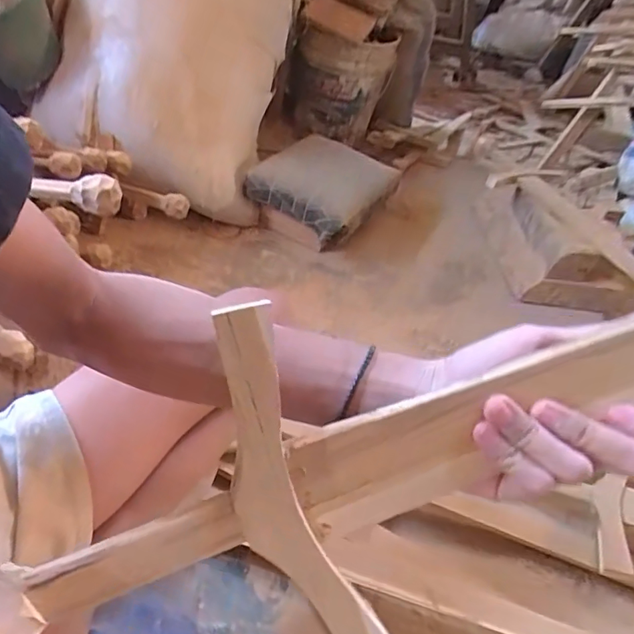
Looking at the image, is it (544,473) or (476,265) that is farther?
(476,265)

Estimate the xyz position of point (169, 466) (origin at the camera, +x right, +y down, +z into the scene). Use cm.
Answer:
(-16.5, 16.7, 53.2)

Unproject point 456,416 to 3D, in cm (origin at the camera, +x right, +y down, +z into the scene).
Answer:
(7.4, 5.8, 29.8)

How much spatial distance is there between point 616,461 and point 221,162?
4.089ft

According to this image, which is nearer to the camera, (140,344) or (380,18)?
(140,344)

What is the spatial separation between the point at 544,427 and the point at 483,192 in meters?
1.413

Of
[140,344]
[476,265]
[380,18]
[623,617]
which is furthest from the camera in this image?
[380,18]

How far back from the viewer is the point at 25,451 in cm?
41.6

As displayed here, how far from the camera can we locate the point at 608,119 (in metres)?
2.033

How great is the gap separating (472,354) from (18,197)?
283 mm

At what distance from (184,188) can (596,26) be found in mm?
1393

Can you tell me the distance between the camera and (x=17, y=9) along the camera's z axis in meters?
1.286

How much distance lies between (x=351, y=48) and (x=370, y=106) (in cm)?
23.8

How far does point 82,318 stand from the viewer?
347 millimetres

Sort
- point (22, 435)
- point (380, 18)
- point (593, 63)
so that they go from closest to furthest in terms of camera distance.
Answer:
1. point (22, 435)
2. point (380, 18)
3. point (593, 63)

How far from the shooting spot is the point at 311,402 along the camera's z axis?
0.349 m

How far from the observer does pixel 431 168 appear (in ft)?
6.487

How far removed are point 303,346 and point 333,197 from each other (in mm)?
1118

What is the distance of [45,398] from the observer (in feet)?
1.518

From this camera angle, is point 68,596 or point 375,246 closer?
point 68,596

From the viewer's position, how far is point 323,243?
1.375 m

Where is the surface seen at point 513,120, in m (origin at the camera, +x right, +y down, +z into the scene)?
(0.794, -0.810, 2.490)

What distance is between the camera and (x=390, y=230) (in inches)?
64.57
